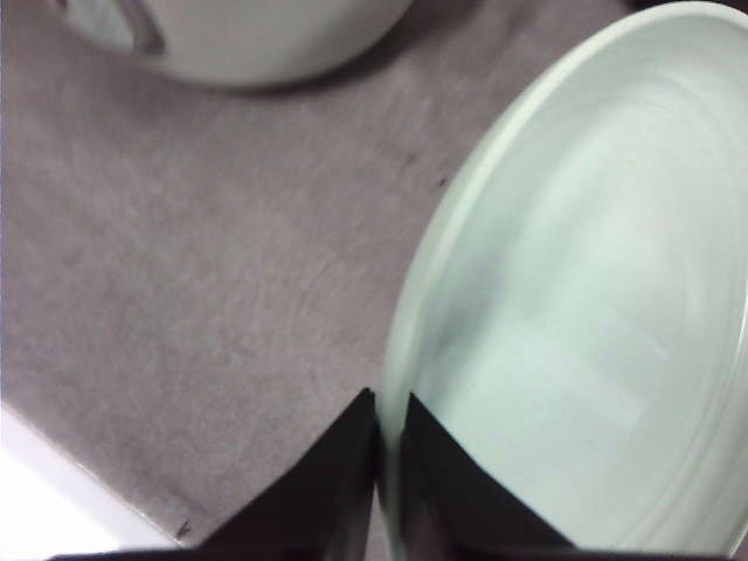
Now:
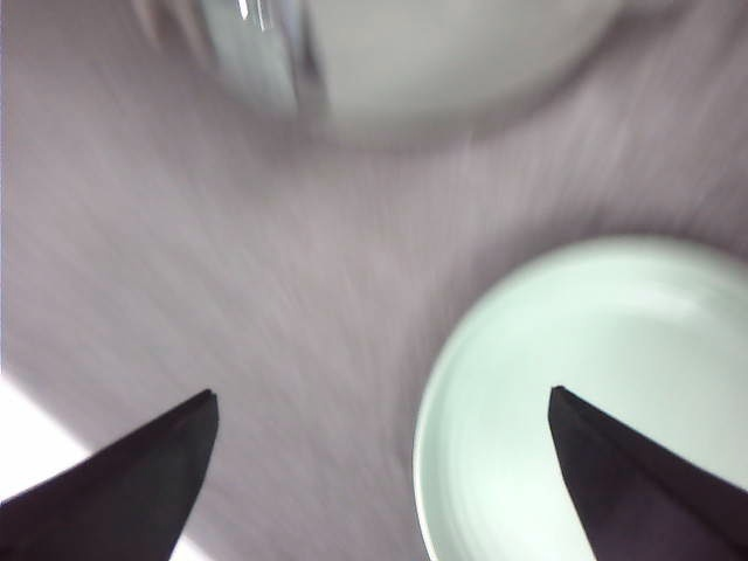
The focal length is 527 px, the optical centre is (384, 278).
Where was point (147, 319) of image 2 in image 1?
[6, 233]
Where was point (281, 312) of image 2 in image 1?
[135, 226]
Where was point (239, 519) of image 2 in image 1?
[87, 410]
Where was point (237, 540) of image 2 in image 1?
[85, 429]
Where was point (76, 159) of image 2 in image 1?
out of view
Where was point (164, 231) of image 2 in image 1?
[26, 155]
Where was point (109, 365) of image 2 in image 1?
out of view
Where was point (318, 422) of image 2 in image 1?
[167, 322]
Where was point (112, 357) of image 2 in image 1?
out of view
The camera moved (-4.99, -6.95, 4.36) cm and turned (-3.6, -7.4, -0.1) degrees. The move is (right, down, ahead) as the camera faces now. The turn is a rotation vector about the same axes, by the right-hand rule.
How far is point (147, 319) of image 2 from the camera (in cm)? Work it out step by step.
Same point in image 1: (6, 233)
Lens distortion: small
Corrected for the turn = (6, 233) rotated by (3.6, 7.4, 0.1) degrees = (99, 204)
Shift in y = 204 - 319 = -115 px
Pixels from centre = 204 - 278 = -74 px
Depth = (focal length × move down - pixels from centre × move ahead) / shift = (527 × (-6.95) - (-74) × 4.36) / (-115) = (-3662.65 - (-322.64)) / (-115) = -3340.01 / (-115) = 29.0 cm
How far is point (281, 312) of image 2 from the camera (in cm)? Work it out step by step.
Same point in image 1: (135, 226)
Lens distortion: small
Corrected for the turn = (135, 226) rotated by (3.6, 7.4, 0.1) degrees = (212, 195)
Shift in y = 195 - 312 = -117 px
Pixels from centre = 195 - 278 = -83 px
Depth = (focal length × move down - pixels from centre × move ahead) / shift = (527 × (-6.95) - (-83) × 4.36) / (-117) = (-3662.65 - (-361.88)) / (-117) = -3300.77 / (-117) = 28.2 cm
